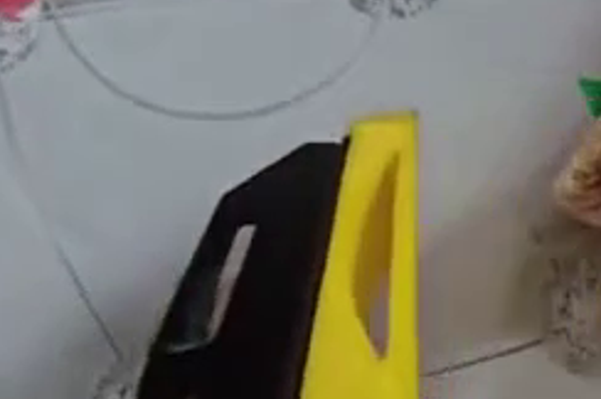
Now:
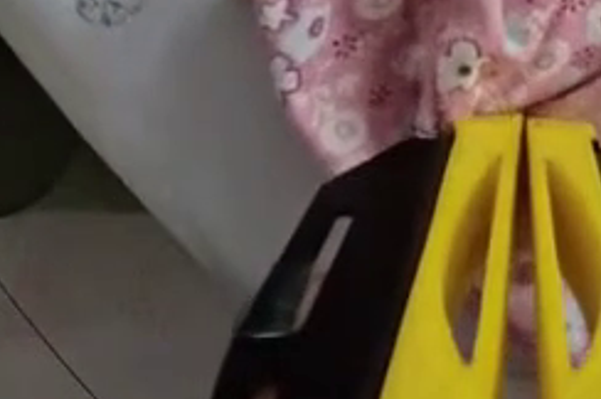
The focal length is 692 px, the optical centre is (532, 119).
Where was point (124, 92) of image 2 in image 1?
out of view
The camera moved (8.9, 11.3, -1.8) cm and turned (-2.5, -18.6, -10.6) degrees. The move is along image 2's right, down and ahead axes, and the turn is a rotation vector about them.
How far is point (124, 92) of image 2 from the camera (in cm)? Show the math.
In image 1: out of view, so can't triangulate
Estimated depth: about 21.8 cm
